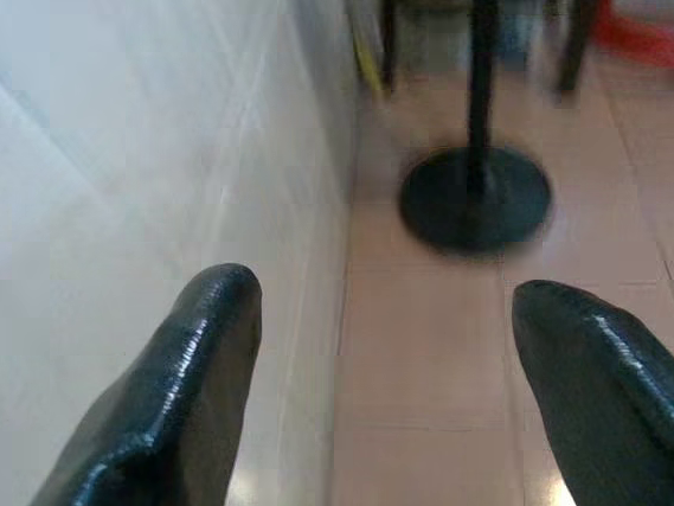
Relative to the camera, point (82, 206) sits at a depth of 0.22 m.
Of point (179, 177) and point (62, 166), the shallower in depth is point (62, 166).
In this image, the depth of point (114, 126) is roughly 0.24 m.
